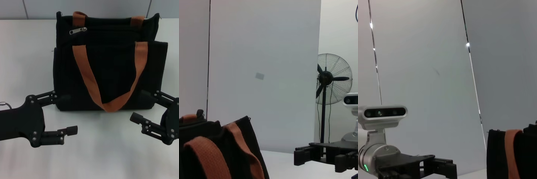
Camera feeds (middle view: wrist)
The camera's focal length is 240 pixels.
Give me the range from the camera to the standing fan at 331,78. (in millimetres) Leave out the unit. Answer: 2326
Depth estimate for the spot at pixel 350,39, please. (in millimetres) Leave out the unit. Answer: 2266
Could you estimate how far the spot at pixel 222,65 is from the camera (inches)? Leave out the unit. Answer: 34.4
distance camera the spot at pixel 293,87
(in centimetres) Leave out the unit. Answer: 81.7
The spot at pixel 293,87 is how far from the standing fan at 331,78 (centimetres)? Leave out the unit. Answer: 160.5
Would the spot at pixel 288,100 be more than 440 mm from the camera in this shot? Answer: yep
